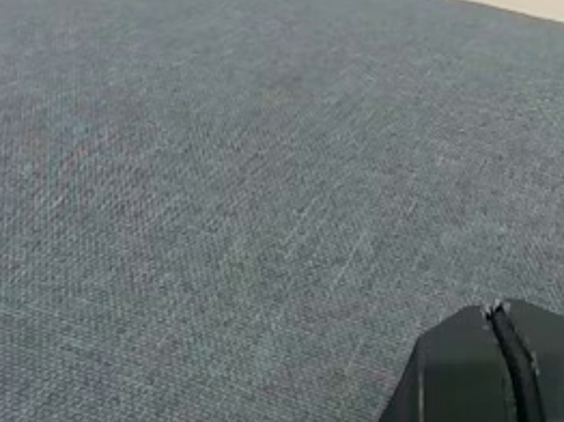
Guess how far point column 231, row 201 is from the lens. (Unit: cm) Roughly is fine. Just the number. 14
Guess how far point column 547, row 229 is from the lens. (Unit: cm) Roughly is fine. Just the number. 14
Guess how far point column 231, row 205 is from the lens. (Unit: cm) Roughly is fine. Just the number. 14
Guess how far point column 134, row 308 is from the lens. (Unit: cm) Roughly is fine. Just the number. 12
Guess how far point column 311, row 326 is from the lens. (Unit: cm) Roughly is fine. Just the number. 12
